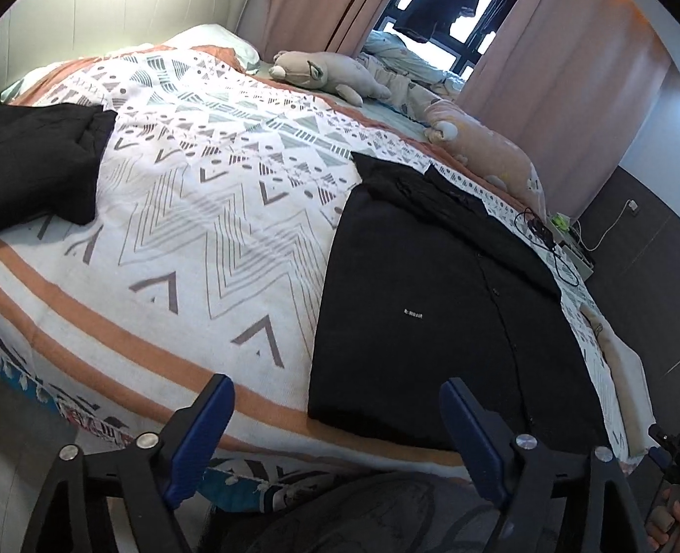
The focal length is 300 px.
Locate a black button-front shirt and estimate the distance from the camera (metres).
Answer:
(439, 310), 0.285 metres

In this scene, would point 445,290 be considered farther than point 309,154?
No

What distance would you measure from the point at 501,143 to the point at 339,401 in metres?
1.326

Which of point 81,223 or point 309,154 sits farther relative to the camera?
point 309,154

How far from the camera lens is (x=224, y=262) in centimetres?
23.9

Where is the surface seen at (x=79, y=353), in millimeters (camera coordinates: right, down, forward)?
(-155, 42, 127)

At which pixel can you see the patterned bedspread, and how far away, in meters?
(197,221), 0.253 meters

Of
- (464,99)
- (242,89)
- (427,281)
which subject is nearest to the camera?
(427,281)

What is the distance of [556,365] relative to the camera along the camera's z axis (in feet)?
1.087

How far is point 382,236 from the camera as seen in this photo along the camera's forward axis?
0.345m

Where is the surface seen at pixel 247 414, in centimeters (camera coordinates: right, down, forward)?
(-5.4, 8.1, 16.0)

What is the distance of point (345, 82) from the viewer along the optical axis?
1.114m

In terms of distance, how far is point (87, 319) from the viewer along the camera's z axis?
0.142m

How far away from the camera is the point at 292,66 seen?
0.970 metres

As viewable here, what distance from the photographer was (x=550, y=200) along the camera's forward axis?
163.9cm

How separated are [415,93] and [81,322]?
181.9 centimetres

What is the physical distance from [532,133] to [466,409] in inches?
76.84

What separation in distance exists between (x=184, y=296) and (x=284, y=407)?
10.6 centimetres

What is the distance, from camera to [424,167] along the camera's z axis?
0.769 m
